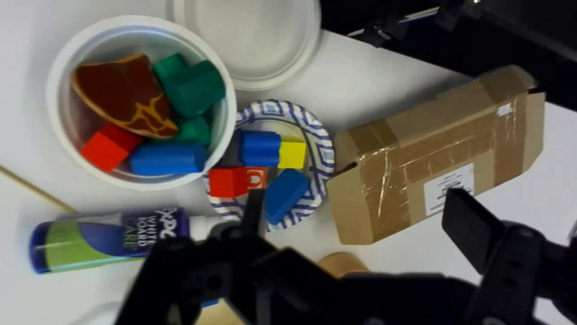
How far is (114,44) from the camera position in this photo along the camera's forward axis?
0.279 m

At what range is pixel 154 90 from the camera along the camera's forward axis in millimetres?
287

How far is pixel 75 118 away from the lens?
274mm

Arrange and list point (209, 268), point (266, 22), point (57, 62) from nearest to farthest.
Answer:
point (209, 268) → point (57, 62) → point (266, 22)

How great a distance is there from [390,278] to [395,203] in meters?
0.317

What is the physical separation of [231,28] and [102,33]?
4.97 inches

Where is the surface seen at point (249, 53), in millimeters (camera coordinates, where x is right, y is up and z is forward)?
(-44, 119, 357)

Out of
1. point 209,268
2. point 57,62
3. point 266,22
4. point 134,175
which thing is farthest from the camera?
point 266,22

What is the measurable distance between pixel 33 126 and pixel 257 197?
0.954 ft

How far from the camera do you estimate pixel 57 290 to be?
35.9cm

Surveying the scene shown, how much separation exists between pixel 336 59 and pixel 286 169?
5.67 inches

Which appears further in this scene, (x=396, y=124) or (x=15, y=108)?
(x=396, y=124)

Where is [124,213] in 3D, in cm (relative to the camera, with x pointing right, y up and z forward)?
(-16.2, -4.9, 32.3)

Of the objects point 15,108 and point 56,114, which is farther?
point 15,108

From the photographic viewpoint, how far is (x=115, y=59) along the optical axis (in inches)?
11.51

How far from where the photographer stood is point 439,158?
39.7 cm

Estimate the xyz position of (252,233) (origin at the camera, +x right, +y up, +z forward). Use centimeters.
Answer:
(-1.3, -2.5, 11.7)

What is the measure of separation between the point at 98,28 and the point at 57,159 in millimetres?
146

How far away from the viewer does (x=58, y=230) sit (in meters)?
0.298

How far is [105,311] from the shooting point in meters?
0.365

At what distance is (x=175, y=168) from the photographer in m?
0.282

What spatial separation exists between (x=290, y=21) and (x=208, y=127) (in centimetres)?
15.3
